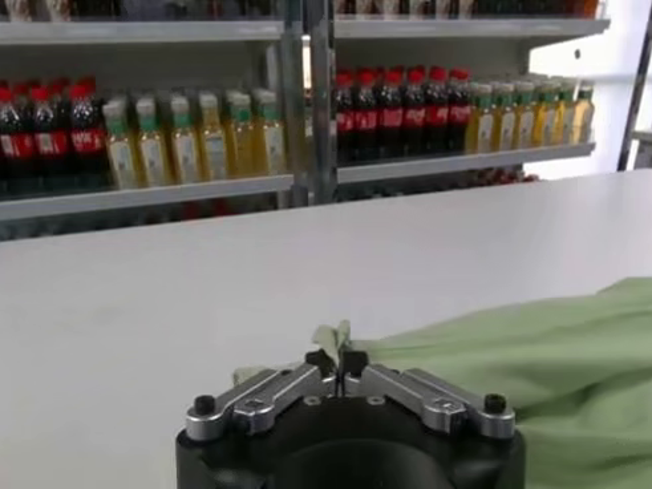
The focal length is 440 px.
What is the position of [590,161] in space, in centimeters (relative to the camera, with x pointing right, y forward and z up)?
(130.8, 221.7, 41.0)

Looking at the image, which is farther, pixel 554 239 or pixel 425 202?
pixel 425 202

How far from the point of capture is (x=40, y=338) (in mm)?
317

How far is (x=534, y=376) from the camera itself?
9.64 inches

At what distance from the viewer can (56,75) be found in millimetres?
1173

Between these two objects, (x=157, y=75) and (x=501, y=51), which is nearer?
(x=157, y=75)

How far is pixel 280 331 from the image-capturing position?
326mm

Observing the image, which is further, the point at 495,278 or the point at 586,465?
the point at 495,278

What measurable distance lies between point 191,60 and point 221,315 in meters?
1.15

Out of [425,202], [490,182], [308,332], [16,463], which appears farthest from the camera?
[490,182]

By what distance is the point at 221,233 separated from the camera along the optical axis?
0.52m

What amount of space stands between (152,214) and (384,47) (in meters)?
0.91

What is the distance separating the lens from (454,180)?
1.54 m

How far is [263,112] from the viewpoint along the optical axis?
1083 millimetres

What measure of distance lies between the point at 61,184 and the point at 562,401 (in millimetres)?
1066

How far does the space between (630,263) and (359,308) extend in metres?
0.28

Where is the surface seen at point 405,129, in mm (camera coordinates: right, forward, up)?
(216, 1212, 313)

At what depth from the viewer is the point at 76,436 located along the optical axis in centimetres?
23.2

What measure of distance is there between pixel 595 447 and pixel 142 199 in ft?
3.27

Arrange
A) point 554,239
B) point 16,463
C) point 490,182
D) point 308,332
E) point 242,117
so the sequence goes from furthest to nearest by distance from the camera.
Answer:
point 490,182 > point 242,117 > point 554,239 > point 308,332 > point 16,463

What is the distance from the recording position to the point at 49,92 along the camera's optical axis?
0.94m

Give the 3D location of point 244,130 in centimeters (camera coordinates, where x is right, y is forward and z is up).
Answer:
(-20.1, 107.7, 27.9)

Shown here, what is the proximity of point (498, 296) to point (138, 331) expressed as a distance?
0.29 metres
